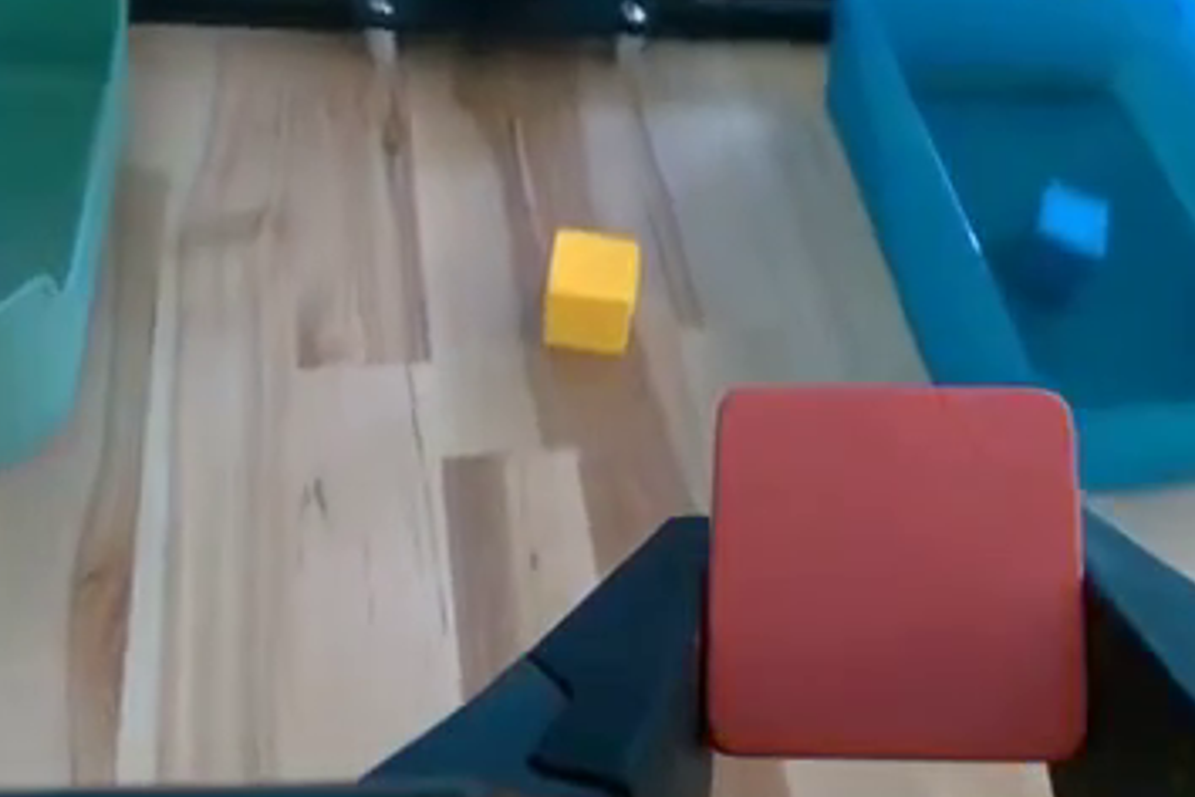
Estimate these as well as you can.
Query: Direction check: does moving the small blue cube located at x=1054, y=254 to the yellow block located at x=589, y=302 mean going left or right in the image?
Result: Left.
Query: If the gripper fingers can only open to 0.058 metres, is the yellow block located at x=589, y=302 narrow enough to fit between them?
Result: Yep.
